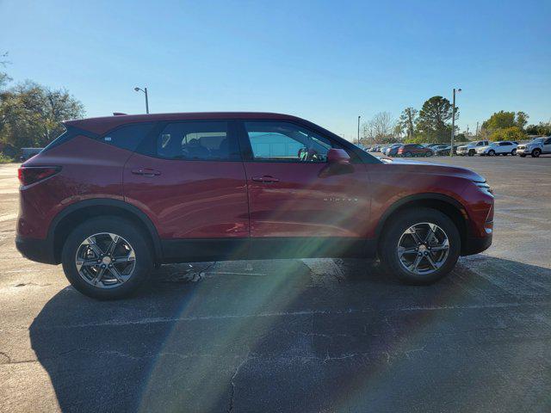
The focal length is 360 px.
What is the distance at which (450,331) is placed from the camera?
2.94 meters

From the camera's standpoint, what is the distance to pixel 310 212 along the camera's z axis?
354cm

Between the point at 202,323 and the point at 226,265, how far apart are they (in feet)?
5.25

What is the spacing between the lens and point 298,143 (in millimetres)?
3746

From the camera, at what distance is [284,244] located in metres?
3.59

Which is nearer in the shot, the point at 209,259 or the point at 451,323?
the point at 451,323

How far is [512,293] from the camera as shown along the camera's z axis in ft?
11.9

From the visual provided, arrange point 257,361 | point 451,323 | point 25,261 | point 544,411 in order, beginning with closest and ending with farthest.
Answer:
point 544,411 < point 257,361 < point 451,323 < point 25,261

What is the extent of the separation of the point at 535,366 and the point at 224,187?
2.80m

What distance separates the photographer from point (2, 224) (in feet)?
24.7

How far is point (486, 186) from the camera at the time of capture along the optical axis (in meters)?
3.94

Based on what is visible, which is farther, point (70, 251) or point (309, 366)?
point (70, 251)

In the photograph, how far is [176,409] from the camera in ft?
6.88

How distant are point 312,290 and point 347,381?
1.50m

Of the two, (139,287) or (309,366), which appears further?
(139,287)

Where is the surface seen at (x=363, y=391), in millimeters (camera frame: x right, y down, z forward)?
(554, 1164, 2234)

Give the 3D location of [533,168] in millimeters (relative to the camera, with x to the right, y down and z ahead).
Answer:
(15373, -2284, 21234)

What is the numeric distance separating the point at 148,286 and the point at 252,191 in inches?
66.5

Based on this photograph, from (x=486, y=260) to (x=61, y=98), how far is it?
75.9 m

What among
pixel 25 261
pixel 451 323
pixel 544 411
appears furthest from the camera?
pixel 25 261

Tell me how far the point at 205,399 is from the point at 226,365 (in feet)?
1.19

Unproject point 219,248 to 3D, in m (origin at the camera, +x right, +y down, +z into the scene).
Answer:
(-0.55, 0.41, 3.54)

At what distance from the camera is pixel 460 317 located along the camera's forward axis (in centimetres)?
318
